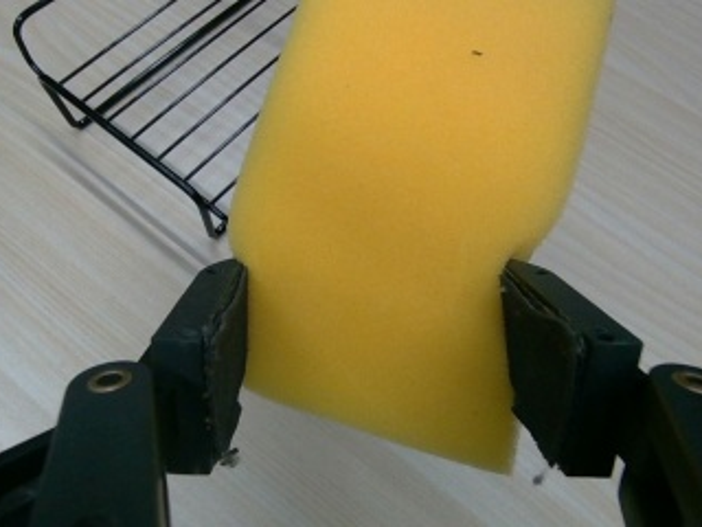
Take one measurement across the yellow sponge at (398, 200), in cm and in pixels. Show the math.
Real size ~ 6.6 cm
Endpoints: (246, 166), (545, 234)
Apparent size = sqrt((545 - 246)**2 + (234 - 166)**2) = 307 px
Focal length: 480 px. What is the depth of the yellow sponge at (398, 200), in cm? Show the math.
Depth = focal length * real size / apparent size = 480 * 6.6 / 307 = 10.3 cm
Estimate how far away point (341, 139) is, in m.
0.097
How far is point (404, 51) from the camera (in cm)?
9.8
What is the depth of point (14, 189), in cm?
25.1
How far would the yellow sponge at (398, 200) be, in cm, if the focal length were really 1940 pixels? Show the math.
Depth = focal length * real size / apparent size = 1940 * 6.6 / 307 = 41.7 cm
